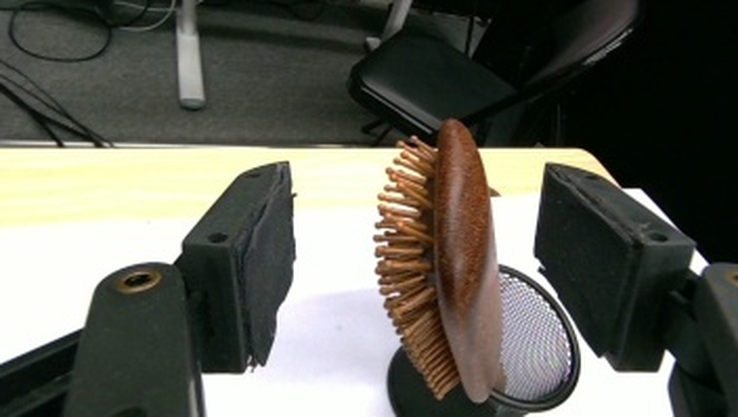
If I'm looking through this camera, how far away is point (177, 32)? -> about 1556 millimeters
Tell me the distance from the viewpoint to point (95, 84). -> about 1356 millimeters
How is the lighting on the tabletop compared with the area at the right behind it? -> Bright tabletop, very dark background
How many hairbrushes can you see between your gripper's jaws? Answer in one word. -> One
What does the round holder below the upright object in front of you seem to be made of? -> Black and silvery metal mesh
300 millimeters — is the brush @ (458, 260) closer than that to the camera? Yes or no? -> yes
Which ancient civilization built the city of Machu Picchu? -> The Inca built Machu Picchu in the 15th century.
